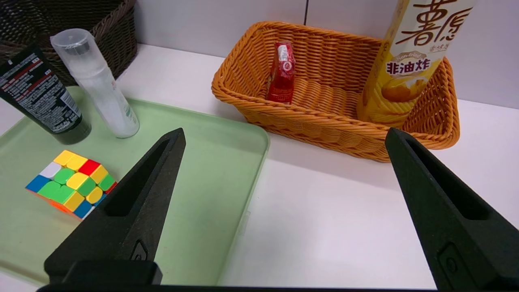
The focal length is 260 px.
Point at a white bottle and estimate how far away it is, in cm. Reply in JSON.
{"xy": [73, 41], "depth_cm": 27.5}
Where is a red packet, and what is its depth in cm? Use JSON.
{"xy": [280, 93], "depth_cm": 36.9}
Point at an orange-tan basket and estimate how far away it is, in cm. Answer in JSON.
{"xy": [335, 55], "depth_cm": 41.9}
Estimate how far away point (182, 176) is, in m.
0.357
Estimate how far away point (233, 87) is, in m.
0.370
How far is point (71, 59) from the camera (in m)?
0.281
